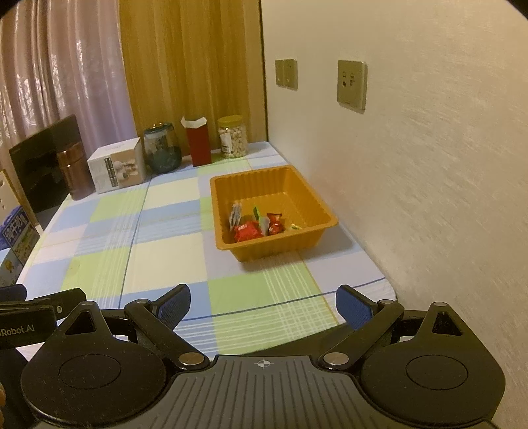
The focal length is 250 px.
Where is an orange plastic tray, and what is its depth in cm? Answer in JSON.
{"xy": [277, 189], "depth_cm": 63.5}
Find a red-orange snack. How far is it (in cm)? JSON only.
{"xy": [248, 231], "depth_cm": 42.6}
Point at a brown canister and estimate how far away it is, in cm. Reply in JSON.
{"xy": [72, 160], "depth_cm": 64.8}
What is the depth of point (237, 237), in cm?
43.5
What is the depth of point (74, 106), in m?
1.23
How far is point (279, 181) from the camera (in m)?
0.63
